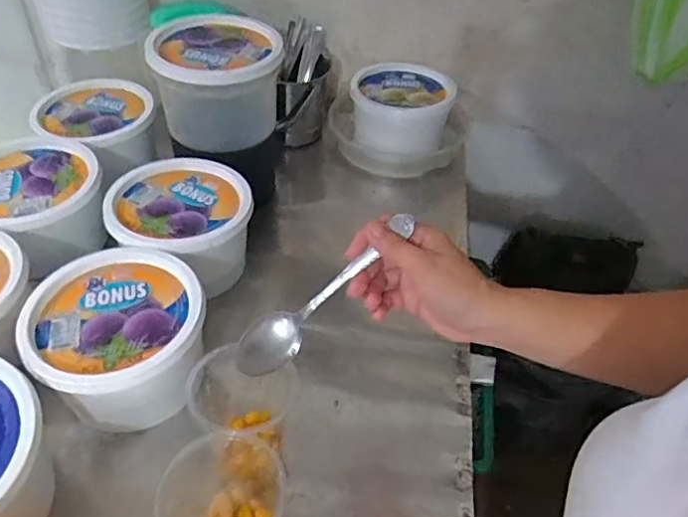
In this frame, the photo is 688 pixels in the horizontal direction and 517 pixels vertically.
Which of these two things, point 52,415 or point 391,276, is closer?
point 391,276

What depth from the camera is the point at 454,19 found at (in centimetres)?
107.7

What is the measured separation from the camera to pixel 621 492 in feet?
0.909

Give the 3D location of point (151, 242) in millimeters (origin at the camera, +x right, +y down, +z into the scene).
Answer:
(-217, -19, 624)

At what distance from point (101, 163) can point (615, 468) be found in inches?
27.98

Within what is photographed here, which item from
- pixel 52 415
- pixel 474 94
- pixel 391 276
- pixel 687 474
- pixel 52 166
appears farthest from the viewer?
pixel 474 94

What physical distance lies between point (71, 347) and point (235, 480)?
0.201 m

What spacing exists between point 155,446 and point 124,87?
0.582m

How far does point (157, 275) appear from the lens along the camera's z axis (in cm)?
59.7

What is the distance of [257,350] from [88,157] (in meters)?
0.463

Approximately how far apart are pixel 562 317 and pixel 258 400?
0.333 metres

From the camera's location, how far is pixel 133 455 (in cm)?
58.3

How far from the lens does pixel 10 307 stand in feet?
1.848

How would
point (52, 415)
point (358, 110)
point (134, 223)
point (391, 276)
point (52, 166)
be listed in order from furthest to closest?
point (358, 110) → point (52, 166) → point (134, 223) → point (52, 415) → point (391, 276)

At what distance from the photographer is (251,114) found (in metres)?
0.741

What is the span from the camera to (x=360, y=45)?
3.619 feet

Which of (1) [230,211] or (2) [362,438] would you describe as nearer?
(2) [362,438]

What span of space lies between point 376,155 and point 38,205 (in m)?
0.545

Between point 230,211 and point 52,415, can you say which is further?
point 230,211

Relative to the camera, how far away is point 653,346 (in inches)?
15.83

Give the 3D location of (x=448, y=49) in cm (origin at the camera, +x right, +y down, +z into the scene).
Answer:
(22.1, -44.2, 116.9)

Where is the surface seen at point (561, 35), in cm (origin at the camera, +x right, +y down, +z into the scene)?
(39.5, -40.7, 101.2)

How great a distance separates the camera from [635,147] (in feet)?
3.898
